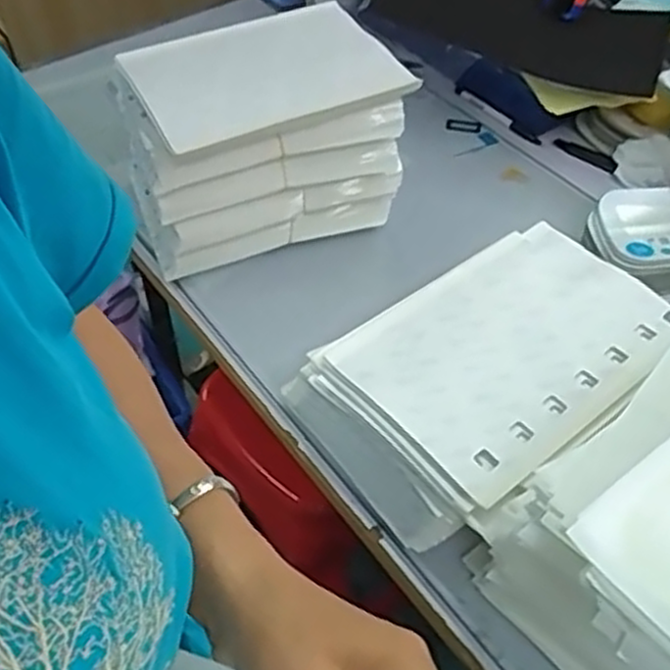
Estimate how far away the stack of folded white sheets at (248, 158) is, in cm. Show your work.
Edge pixels: (128, 156), (420, 84)
Physical span ≈ 28.5 cm
Span in the image = √((420 − 128)² + (156 − 84)²) = 301 px
Focal length ≈ 760 px
Distance = focal length × physical span / span in the image = 760 × 28.5 / 301 = 72.0 cm
